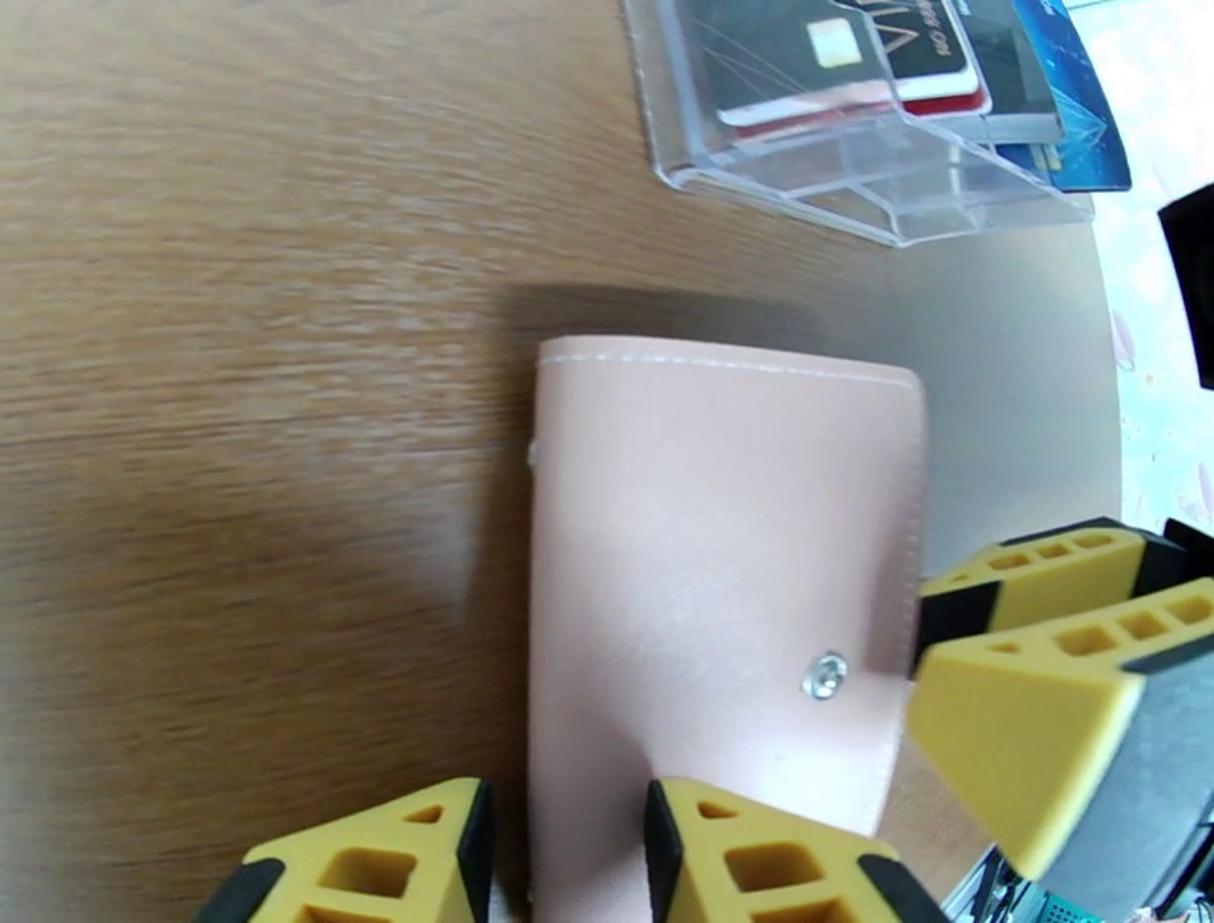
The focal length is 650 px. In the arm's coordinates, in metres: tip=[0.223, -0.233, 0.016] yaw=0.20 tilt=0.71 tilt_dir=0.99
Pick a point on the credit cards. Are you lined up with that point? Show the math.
Credit cards: pixel (865, 61)
Where the gripper would land if lowered vertically: (592, 792)
Offset right in the image ≈ 0.041 m
Offset up in the image ≈ 0.124 m
Image right, in the arm's axes = (cos(yaw), sin(yaw)) = (cos(0.20), sin(0.20)) = (0.980, 0.199)
Image up, in the arm's axes = (-sin(yaw), cos(yaw)) = (-0.199, 0.980)
Move = offset right × image right + offset up × image up = 0.041 × (0.980, 0.199) + 0.124 × (-0.199, 0.980) = (0.016, 0.130) m
New position = tip + move = (0.223, -0.233) + (0.016, 0.130) = (0.239, -0.103) m
Distance to move = √(0.016² + 0.130²) = 0.131 m
Lined up (within 0.02 m)? 0.131 ≥ 0.02, so no
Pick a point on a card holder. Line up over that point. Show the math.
Card holder: pixel (713, 547)
Where the gripper would land if lowered vertically: (592, 792)
Offset right in the image ≈ 0.012 m
Offset up in the image ≈ 0.039 m
Image right, in the arm's axes = (cos(yaw), sin(yaw)) = (cos(0.20), sin(0.20)) = (0.980, 0.199)
Image up, in the arm's axes = (-sin(yaw), cos(yaw)) = (-0.199, 0.980)
Move = offset right × image right + offset up × image up = 0.012 × (0.980, 0.199) + 0.039 × (-0.199, 0.980) = (0.004, 0.041) m
New position = tip + move = (0.223, -0.233) + (0.004, 0.041) = (0.227, -0.192) m
Distance to move = √(0.004² + 0.041²) = 0.041 m
Lined up before moving (within 0.02 m)? 0.041 ≥ 0.02, so no
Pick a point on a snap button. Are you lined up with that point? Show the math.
Snap button: pixel (824, 674)
Where the gripper would land if lowered vertically: (592, 792)
Offset right in the image ≈ 0.035 m
Offset up in the image ≈ 0.016 m
Image right, in the arm's axes = (cos(yaw), sin(yaw)) = (cos(0.20), sin(0.20)) = (0.980, 0.199)
Image up, in the arm's axes = (-sin(yaw), cos(yaw)) = (-0.199, 0.980)
Move = offset right × image right + offset up × image up = 0.035 × (0.980, 0.199) + 0.016 × (-0.199, 0.980) = (0.031, 0.023) m
New position = tip + move = (0.223, -0.233) + (0.031, 0.023) = (0.254, -0.210) m
Distance to move = √(0.031² + 0.023²) = 0.039 m
Lined up (within 0.02 m)? 0.039 ≥ 0.02, so no
